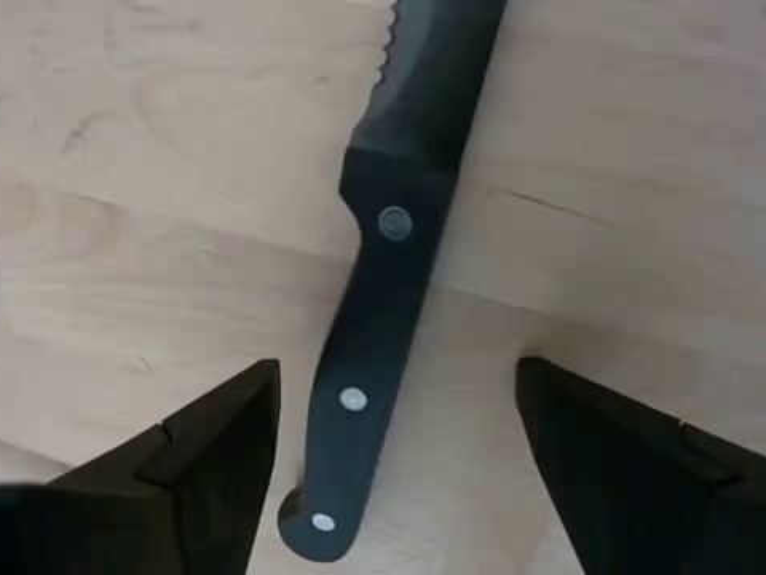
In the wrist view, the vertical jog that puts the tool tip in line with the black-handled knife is 2 inches up.
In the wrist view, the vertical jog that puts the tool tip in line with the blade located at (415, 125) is 2 inches up.
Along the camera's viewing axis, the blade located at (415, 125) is 3 inches out.
